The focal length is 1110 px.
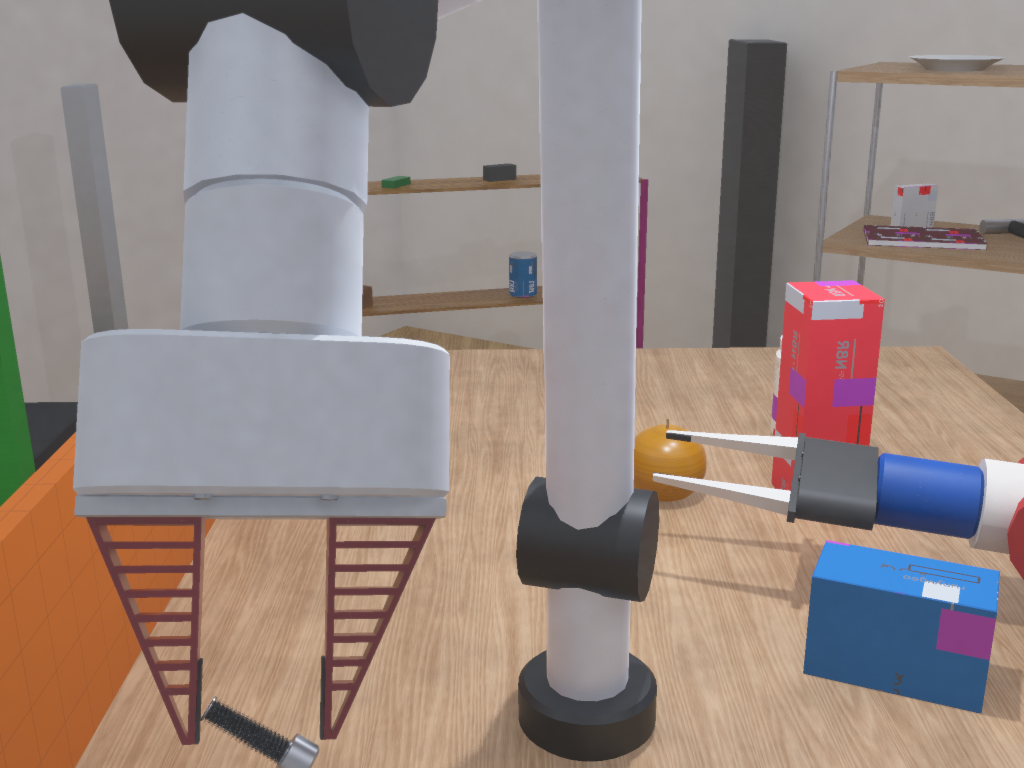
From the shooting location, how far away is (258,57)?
1.034 ft

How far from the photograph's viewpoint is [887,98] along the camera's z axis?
3527mm

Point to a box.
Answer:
(902,624)

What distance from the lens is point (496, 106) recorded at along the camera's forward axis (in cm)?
430.1

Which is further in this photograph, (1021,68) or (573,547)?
(1021,68)

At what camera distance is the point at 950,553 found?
0.983 meters

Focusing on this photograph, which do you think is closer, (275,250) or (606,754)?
(275,250)

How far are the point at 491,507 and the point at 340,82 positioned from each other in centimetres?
78.2

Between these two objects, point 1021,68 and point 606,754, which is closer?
point 606,754

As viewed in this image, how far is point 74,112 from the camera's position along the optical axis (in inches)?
95.07

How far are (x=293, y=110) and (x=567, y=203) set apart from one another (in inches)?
12.04

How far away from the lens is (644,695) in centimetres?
72.8

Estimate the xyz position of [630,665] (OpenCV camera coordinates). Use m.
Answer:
(0.081, 0.193, 0.761)

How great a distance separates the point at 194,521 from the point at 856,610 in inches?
23.04

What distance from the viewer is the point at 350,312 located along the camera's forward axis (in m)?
0.322

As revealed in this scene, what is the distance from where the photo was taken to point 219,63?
31.8 centimetres

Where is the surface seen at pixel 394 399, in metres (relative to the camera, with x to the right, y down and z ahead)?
(-0.033, 0.004, 0.311)

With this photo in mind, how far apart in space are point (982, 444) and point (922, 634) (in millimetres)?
525
